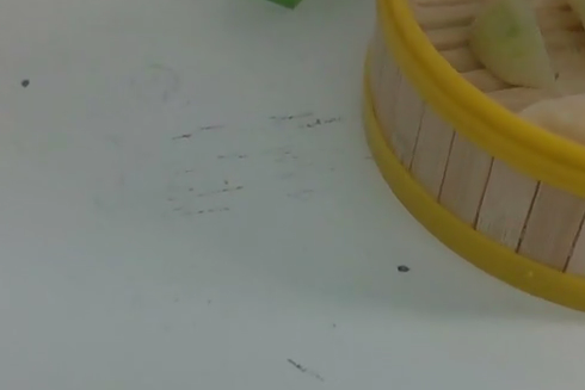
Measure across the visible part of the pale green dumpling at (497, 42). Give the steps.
True span: about 2.8 cm
Edge pixels: (472, 50), (540, 30)
Span in the image = sqrt((540 - 472)^2 + (50 - 30)^2) = 71 px
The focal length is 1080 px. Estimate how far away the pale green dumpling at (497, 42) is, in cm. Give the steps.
Depth = focal length * true span / span in the image = 1080 * 2.8 / 71 = 42.6 cm
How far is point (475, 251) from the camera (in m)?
0.41
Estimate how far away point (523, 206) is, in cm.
38.4
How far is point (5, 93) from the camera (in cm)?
46.5
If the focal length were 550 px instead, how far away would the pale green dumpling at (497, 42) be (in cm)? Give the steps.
Depth = focal length * true span / span in the image = 550 * 2.8 / 71 = 21.7 cm
